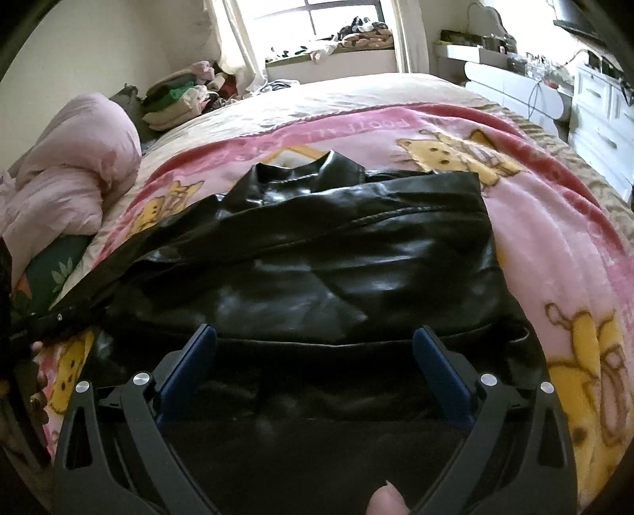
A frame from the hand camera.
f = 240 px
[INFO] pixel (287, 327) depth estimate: 0.169 m
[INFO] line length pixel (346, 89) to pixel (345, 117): 0.542 m
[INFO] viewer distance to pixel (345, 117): 0.518 m
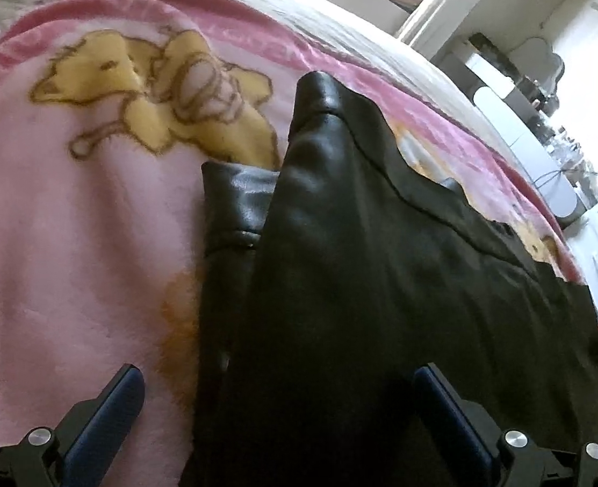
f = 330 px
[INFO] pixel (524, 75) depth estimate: 1.837 m
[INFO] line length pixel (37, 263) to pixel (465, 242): 0.230 m
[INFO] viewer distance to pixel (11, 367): 0.076 m
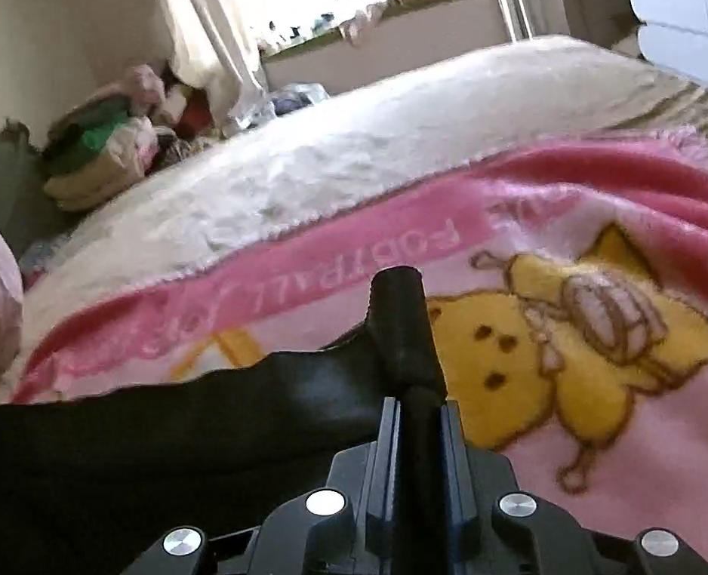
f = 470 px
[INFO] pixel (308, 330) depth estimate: 0.410 m
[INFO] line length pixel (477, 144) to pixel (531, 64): 0.511 m
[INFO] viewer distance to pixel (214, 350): 0.448 m
